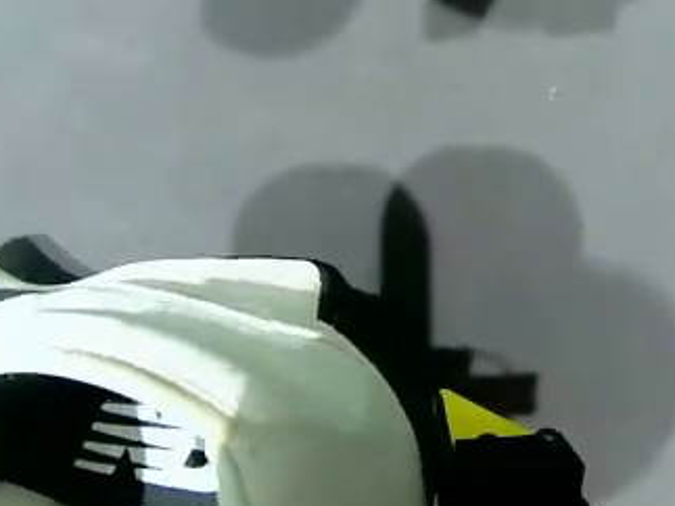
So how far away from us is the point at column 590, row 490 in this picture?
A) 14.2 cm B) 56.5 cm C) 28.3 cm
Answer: A) 14.2 cm
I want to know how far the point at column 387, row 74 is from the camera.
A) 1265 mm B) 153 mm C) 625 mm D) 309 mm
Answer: B) 153 mm
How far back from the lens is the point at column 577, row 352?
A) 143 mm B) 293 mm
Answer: A) 143 mm
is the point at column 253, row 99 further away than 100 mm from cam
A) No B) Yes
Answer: B) Yes
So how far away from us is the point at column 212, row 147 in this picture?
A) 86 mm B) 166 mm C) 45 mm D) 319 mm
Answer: B) 166 mm
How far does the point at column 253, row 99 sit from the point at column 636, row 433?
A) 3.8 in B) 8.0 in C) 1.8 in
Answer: B) 8.0 in
